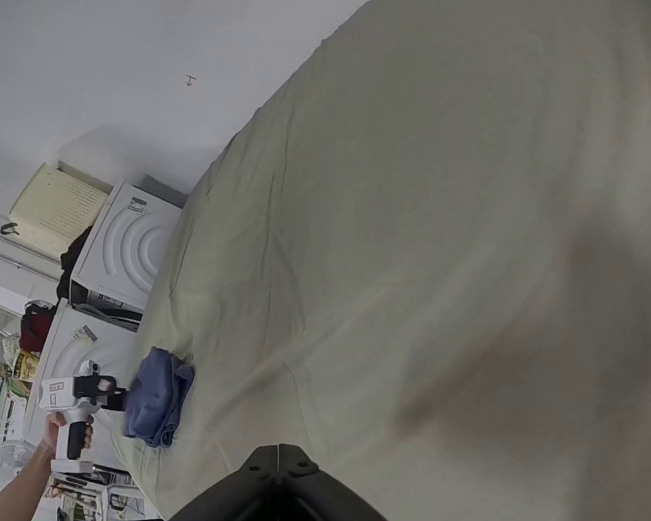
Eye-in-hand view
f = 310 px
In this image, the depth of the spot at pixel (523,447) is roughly 10.5 cm.
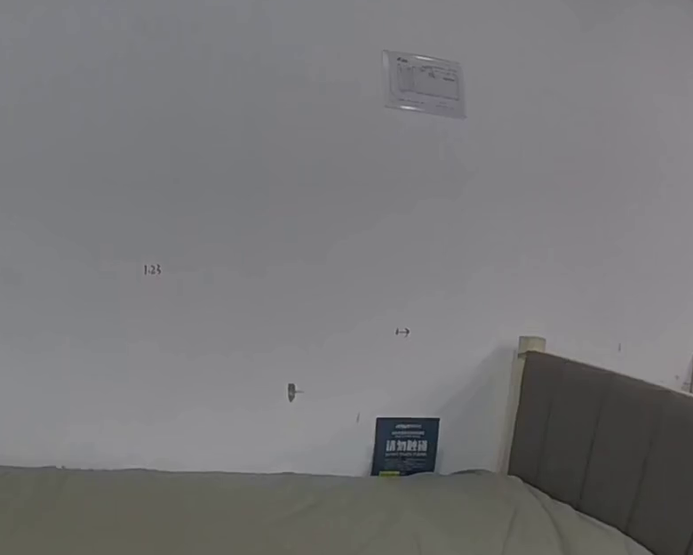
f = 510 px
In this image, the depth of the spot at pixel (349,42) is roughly 126.1 cm.
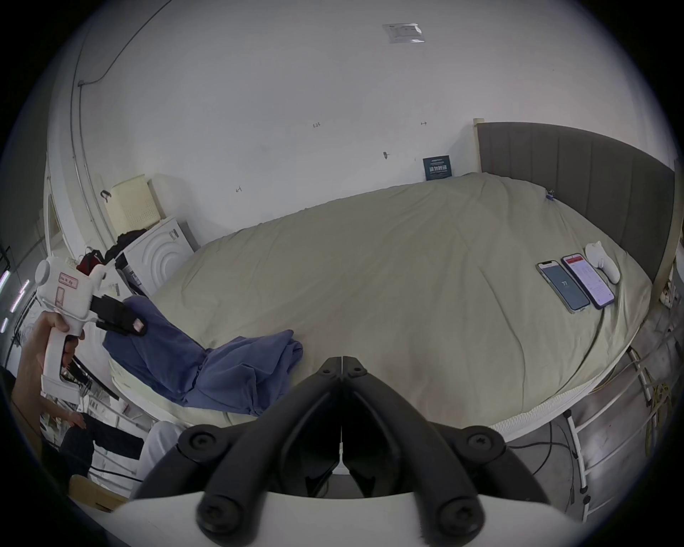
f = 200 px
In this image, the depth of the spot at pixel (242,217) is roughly 131.2 cm.
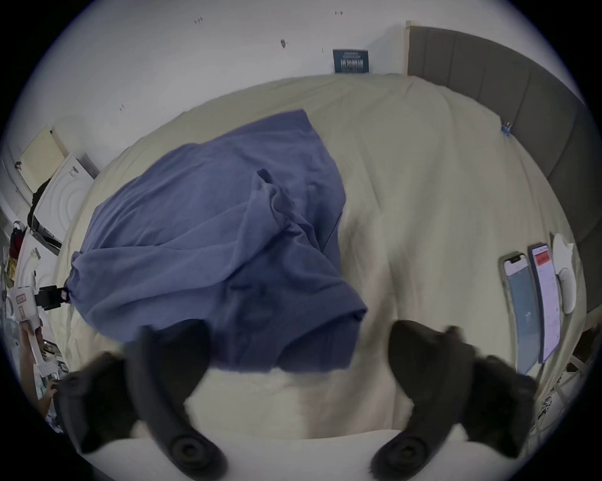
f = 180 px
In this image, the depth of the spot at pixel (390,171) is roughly 17.2 cm.
